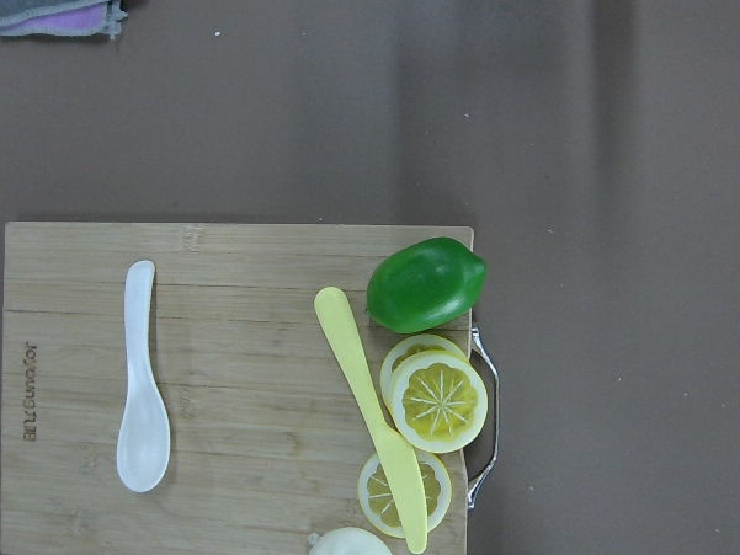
* **depth of the surface at 485,444 (mm):** 366
* **the surface at 485,444–the surface at 147,489 distance (mm):** 220
* **camera-to-surface at 571,222 distance (mm):** 356
* **distance camera to the surface at 669,307 (mm):** 347
* **the surface at 297,539 distance from lens (mm):** 371
* **the surface at 370,380 camera range (mm):** 355
* **the surface at 189,441 range from camera (mm):** 384
